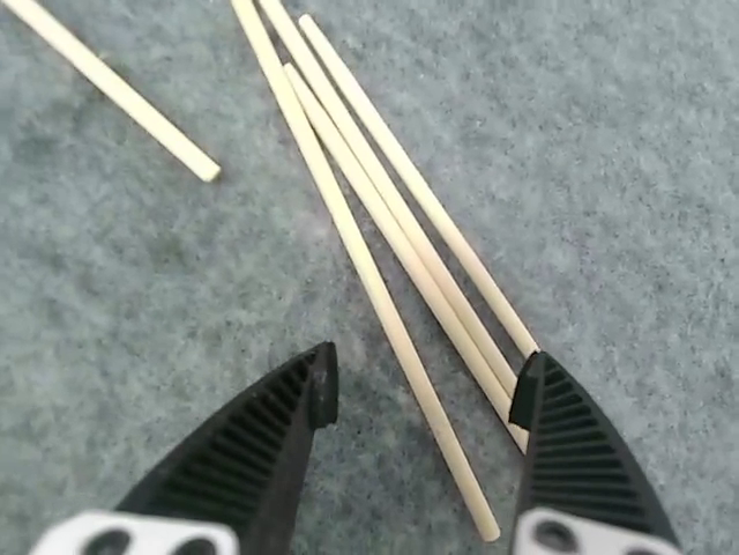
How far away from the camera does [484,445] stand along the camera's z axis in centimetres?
16.0

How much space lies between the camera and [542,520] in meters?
0.074

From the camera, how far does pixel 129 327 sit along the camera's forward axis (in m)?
0.137

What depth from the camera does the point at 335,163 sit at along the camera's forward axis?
162mm

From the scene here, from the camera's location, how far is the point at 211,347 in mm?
142

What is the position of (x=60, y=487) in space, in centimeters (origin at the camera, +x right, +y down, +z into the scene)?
(-7.2, 5.0, 12.6)

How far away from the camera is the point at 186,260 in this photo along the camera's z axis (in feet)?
0.474

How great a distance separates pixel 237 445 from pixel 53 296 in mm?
72

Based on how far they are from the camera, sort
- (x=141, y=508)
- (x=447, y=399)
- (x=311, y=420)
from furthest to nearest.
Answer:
1. (x=447, y=399)
2. (x=311, y=420)
3. (x=141, y=508)

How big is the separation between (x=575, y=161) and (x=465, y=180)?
4.7 cm

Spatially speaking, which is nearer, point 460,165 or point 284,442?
point 284,442

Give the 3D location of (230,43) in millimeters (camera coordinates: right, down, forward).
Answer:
(-40, -72, 161)

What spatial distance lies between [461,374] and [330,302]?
4.6cm

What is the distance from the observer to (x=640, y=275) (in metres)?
0.190

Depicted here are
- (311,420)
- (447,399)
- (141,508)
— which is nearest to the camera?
(141,508)

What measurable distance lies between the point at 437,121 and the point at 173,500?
5.53 inches

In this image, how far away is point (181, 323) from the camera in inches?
5.55

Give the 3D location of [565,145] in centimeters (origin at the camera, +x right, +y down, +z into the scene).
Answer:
(7.4, -4.9, 19.2)

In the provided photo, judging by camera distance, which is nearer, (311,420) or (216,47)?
(311,420)

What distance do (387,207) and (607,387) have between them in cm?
9.6

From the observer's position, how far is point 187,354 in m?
0.140

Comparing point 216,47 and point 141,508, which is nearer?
point 141,508

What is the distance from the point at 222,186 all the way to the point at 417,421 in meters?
0.089
